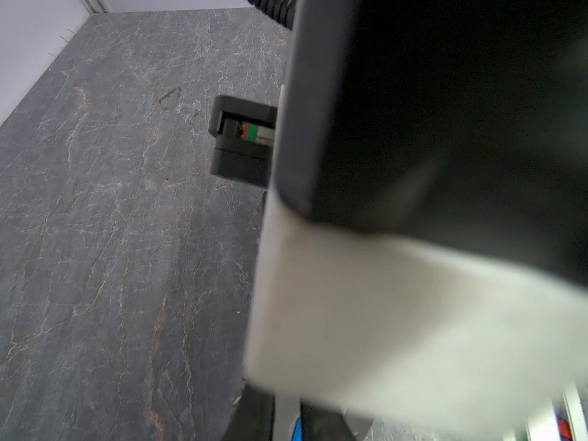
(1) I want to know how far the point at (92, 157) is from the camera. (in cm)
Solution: The depth is 35 centimeters.
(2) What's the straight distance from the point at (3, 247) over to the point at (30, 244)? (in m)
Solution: Approximately 0.04 meters.
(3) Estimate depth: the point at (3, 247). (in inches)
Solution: It's roughly 12 inches from the lens.
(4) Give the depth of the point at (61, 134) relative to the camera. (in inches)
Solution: Around 15 inches.
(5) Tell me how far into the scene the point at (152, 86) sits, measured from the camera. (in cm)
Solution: The point at (152, 86) sits about 40 centimeters away.
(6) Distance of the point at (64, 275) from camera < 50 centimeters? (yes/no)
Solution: yes
